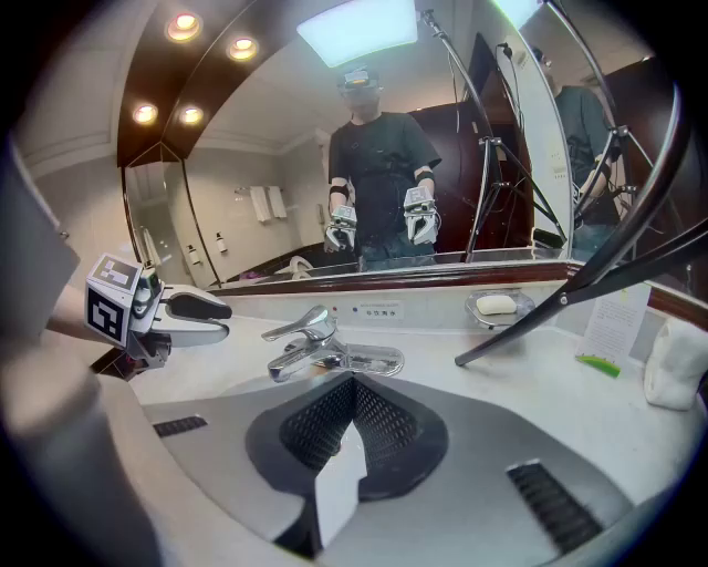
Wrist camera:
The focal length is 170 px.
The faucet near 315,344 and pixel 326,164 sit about 6.3 ft from each other.
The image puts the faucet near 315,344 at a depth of 0.9 ft.
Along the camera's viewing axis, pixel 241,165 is 4.1 ft out.
